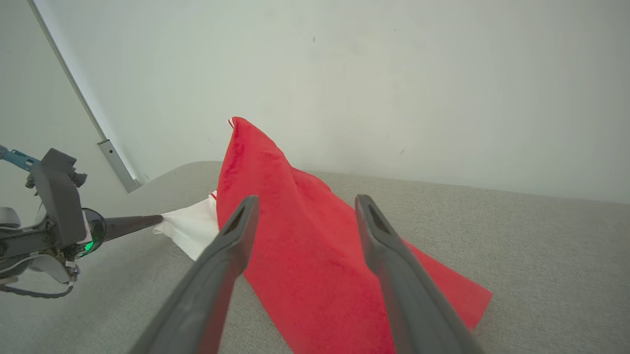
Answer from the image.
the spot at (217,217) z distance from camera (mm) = 336
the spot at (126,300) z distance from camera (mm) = 274
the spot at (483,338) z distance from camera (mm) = 190
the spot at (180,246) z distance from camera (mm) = 323
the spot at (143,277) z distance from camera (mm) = 298
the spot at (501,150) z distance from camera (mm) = 453
